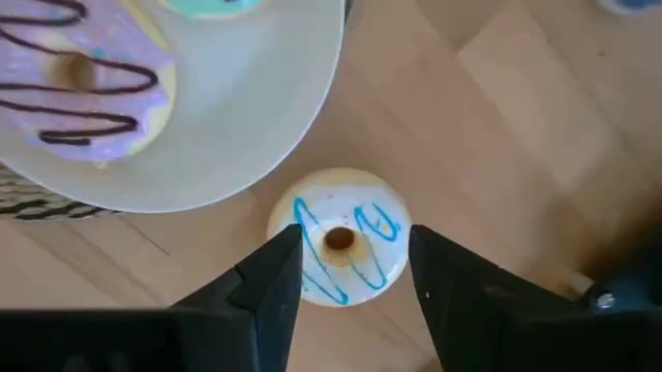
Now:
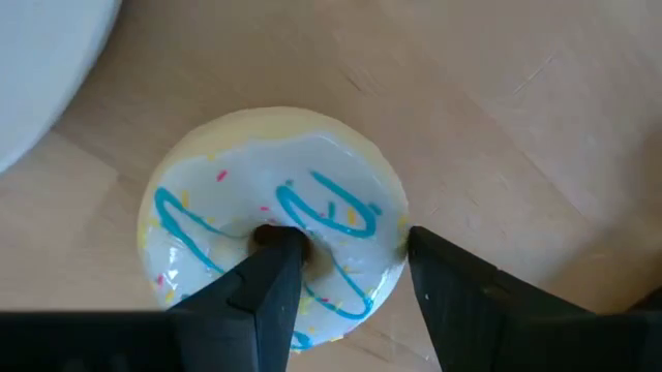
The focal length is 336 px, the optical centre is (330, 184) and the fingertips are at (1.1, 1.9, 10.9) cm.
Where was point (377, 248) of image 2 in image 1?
[395, 248]
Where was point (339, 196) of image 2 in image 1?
[383, 217]
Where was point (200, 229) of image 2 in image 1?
[311, 222]
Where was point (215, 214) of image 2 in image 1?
[322, 215]
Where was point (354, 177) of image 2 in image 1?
[391, 209]
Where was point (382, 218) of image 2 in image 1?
[400, 232]
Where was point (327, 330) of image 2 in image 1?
[358, 294]
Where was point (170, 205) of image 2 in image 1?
[300, 206]
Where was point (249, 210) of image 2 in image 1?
[339, 216]
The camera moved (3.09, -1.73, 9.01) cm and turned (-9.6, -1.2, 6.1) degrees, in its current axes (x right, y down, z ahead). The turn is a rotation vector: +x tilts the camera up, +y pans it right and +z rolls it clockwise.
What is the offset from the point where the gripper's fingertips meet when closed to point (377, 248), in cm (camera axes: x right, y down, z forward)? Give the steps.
In image 1: (395, 248)
Lens distortion: small
With the camera's turn undone = (395, 248) rotated by (9.6, 1.2, -6.1) degrees = (405, 184)
Parallax in y = 184 - 248 = -64 px
Pixels from centre = 184 - 184 = 0 px
Depth = (focal length * move down - pixels from centre * move ahead) / parallax = (336 * (-1.73) - 0 * 9.01) / (-64) = (-581.28 - 0) / (-64) = -581.28 / (-64) = 9.1 cm
Right of the camera = (x - centre x) * depth / focal length = (377 - 330) * 9.1 / 336 = 1.3 cm
Down from the camera = (y - centre y) * depth / focal length = (248 - 184) * 9.1 / 336 = 1.7 cm
From the fingertips = (right, down, depth) - fingertips = (1.3, 1.7, 9.1) - (1.1, 1.9, 10.9) = (0.2, -0.2, -1.8) cm
Would closing now pinch that exact spot? yes
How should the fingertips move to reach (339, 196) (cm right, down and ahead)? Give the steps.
In image 1: (383, 217)
Lens distortion: small
With the camera's turn undone = (383, 217) rotated by (9.6, 1.2, -6.1) degrees = (390, 154)
Parallax in x = 390 - 339 = 51 px
Pixels from centre = 390 - 330 = 60 px
Depth = (focal length * move right - pixels from centre * move ahead) / parallax = (336 * 3.09 - 60 * 9.01) / 51 = (1038.24 - 540.6) / 51 = 497.64 / 51 = 9.8 cm
Right of the camera = (x - centre x) * depth / focal length = (339 - 330) * 9.8 / 336 = 0.3 cm
Down from the camera = (y - centre y) * depth / focal length = (196 - 184) * 9.8 / 336 = 0.4 cm
From the fingertips = (right, down, depth) - fingertips = (0.3, 0.4, 9.8) - (1.1, 1.9, 10.9) = (-0.8, -1.5, -1.1) cm
Would closing now pinch that exact spot? maybe
